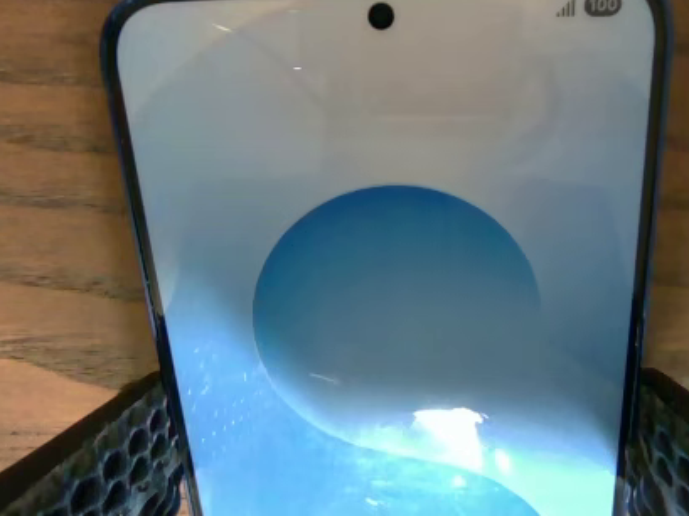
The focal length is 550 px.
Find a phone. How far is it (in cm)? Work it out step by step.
Location: (389, 127)
Endpoints: (140, 252), (650, 237)
Size in pixels = √((650 − 140)² + (252 − 237)²) = 510 px
Real size ≈ 7.2 cm
Depth = focal length × real size ÷ size in pixels = 550 × 7.2 ÷ 510 = 7.8 cm
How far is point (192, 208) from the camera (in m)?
0.076
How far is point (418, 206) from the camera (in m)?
0.075
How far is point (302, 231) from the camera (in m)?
0.076
